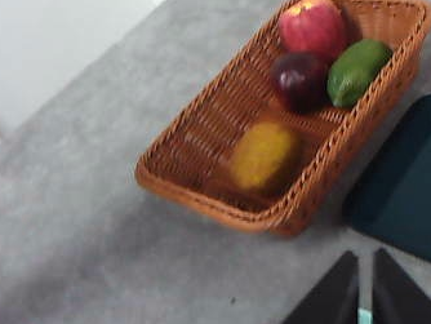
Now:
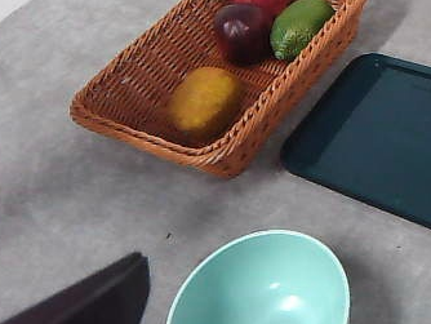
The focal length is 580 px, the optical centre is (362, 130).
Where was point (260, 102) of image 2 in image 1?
[317, 160]
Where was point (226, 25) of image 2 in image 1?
[282, 76]
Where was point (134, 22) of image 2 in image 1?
[198, 72]
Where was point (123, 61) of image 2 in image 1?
[185, 118]
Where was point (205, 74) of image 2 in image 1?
[263, 129]
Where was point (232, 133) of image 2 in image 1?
[290, 196]
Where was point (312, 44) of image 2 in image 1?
[370, 92]
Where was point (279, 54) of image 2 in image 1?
[336, 103]
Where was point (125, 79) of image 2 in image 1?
[188, 137]
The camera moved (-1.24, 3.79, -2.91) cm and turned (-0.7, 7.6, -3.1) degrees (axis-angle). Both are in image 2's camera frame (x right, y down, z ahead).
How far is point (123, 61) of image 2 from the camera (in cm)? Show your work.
In image 1: (185, 118)
Lens distortion: small
With the camera's turn undone = (185, 118) rotated by (0.7, -7.6, 3.1) degrees = (98, 98)
Shift in y = 98 − 61 = 37 px
Pixels from centre = 98 − 130 = -32 px
Depth = (focal length × move down − pixels from centre × move ahead) / shift = (580 × 3.79 − (-32) × (-2.91)) / 37 = (2198.2 − 93.12) / 37 = 2105.08 / 37 = 56.9 cm
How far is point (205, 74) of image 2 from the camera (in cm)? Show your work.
In image 1: (263, 129)
Lens distortion: small
With the camera's turn undone = (263, 129) rotated by (0.7, -7.6, 3.1) degrees = (182, 114)
Shift in y = 114 − 74 = 40 px
Pixels from centre = 114 − 130 = -16 px
Depth = (focal length × move down − pixels from centre × move ahead) / shift = (580 × 3.79 − (-16) × (-2.91)) / 40 = (2198.2 − 46.56) / 40 = 2151.64 / 40 = 53.8 cm
